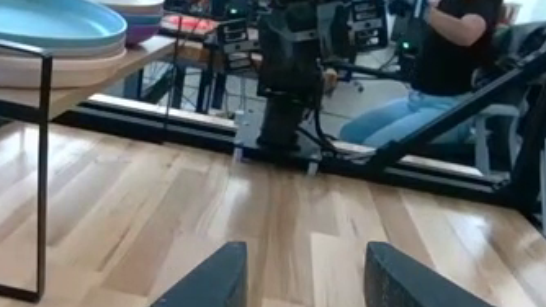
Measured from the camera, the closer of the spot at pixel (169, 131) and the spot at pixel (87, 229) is the spot at pixel (87, 229).
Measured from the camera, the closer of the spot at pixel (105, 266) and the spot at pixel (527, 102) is the spot at pixel (105, 266).
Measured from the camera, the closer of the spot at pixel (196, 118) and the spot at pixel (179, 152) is the spot at pixel (179, 152).
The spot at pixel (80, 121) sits 75.8 centimetres from the camera.
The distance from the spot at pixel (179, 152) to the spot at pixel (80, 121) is 15.5 centimetres.
